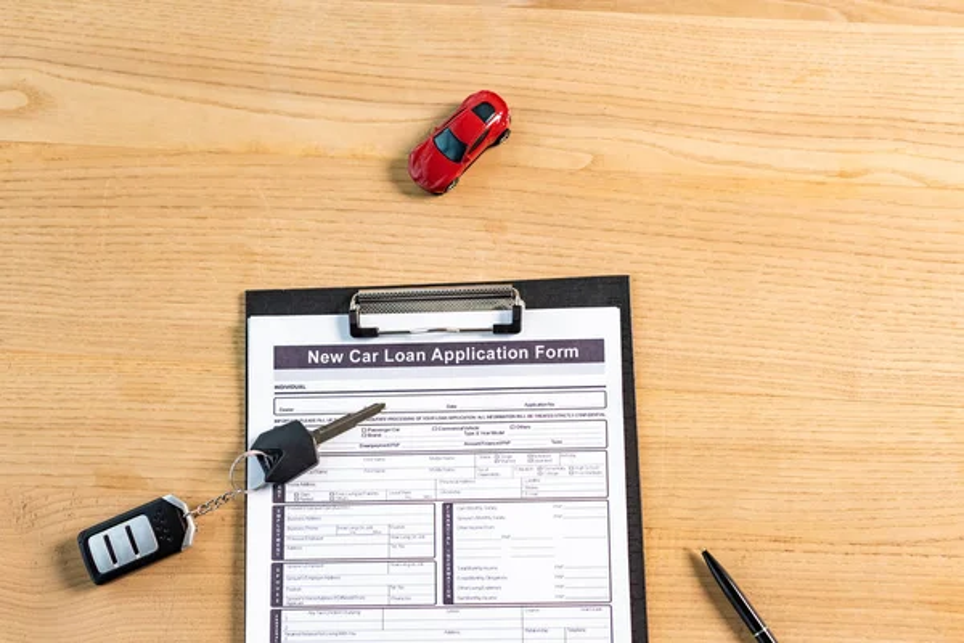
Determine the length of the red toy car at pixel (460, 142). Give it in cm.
6.6 centimeters or so.
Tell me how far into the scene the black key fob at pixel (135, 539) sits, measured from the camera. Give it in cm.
I'd say 69.3 centimeters.
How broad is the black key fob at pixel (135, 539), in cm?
Best guess: 3.1 centimeters.
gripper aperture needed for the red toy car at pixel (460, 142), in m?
About 0.027 meters, judging by the image.
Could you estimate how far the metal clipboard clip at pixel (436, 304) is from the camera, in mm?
Approximately 713 millimeters.
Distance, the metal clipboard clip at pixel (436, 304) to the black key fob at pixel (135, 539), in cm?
Straight line: 20.9 centimeters.
